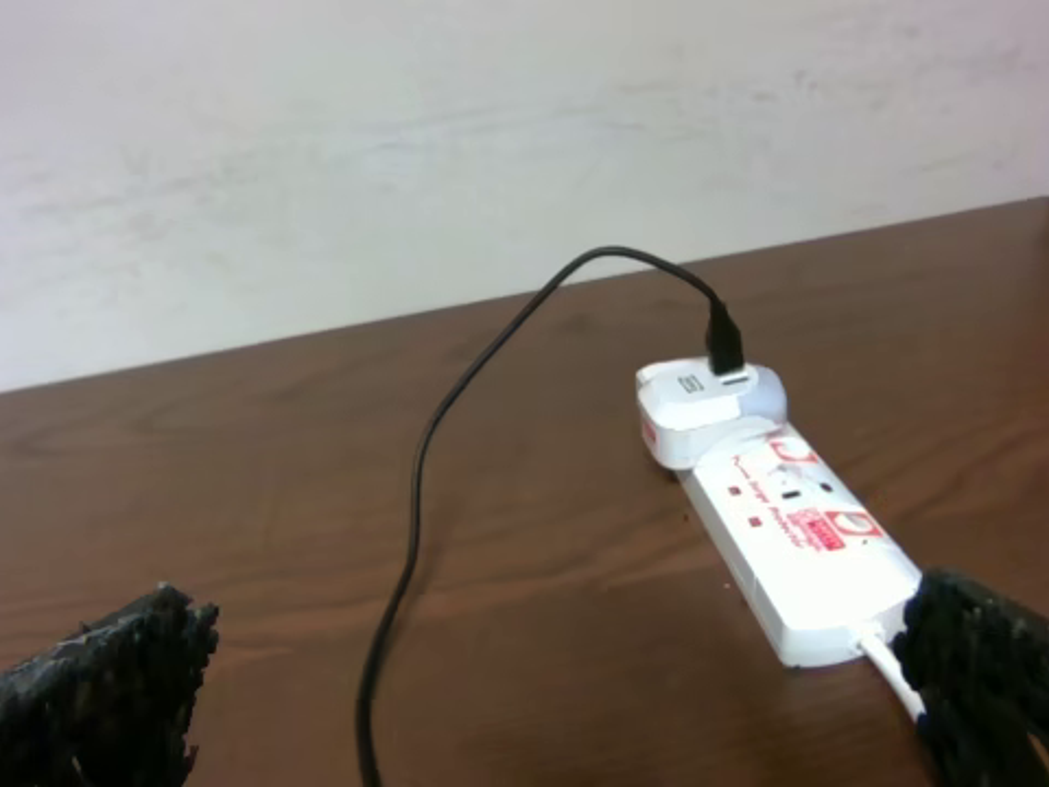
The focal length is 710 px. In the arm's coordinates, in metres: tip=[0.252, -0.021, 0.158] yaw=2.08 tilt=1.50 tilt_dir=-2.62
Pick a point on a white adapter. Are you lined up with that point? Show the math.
White adapter: at (827, 576)
Where the gripper would land, going straight down: below the picture
Gap right in the picture ≈ 0.096 m
Gap up in the picture ≈ 0.145 m
Picture right, in the arm's axes = (cos(yaw), sin(yaw)) = (cos(2.08), sin(2.08)) = (-0.487, 0.873)
Picture up, in the arm's axes = (-sin(yaw), cos(yaw)) = (-0.873, -0.487)
Move = gap right × picture right + gap up × picture up = 0.096 × (-0.487, 0.873) + 0.145 × (-0.873, -0.487) = (-0.173, 0.013) m
Target = tip + move = (0.252, -0.021) + (-0.173, 0.013) = (0.079, -0.008) m
Distance to move = √((-0.173)² + 0.013²) = 0.173 m
Lined up (within 0.02 m)? 0.173 ≥ 0.02, so no
